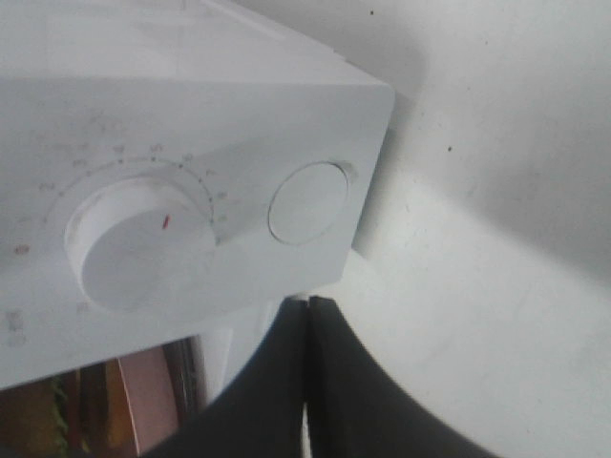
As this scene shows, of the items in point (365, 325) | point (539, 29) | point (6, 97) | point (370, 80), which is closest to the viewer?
point (6, 97)

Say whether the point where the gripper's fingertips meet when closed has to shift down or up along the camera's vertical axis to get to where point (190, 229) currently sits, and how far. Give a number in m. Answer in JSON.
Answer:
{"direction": "up", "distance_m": 0.026}

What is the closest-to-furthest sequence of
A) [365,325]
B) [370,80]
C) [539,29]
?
[539,29] < [370,80] < [365,325]

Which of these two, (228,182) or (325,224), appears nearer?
(228,182)

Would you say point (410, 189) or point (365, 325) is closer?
point (410, 189)

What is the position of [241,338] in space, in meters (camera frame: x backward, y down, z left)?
(-0.195, 0.052, 0.026)

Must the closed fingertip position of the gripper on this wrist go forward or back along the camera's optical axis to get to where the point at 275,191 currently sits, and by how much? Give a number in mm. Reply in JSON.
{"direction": "forward", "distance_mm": 41}

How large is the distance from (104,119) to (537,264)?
0.135 m

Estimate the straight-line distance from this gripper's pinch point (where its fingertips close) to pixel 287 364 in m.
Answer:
0.036

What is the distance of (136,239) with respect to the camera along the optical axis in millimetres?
122

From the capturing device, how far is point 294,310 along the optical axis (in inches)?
4.26

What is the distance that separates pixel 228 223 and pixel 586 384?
121 mm

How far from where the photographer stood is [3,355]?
0.452ft

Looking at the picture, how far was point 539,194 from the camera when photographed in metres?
0.150

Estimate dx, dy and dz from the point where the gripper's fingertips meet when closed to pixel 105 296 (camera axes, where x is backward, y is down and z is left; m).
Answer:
(-0.005, -0.009, 0.053)

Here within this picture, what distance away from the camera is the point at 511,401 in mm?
168

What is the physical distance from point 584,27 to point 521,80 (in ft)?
0.073

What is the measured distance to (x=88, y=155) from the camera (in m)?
0.121

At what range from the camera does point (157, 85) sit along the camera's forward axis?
0.399 ft

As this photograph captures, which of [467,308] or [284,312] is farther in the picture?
[467,308]

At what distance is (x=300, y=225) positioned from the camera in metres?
0.177

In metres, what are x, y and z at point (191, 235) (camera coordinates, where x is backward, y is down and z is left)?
(-0.130, 0.007, 0.031)

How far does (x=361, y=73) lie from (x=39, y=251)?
0.118 meters

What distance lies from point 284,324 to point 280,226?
0.242 feet

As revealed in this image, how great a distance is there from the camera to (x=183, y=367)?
0.287 metres

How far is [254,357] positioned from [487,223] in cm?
11.0

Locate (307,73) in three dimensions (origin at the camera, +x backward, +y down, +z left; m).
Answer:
(-0.155, -0.044, -0.001)
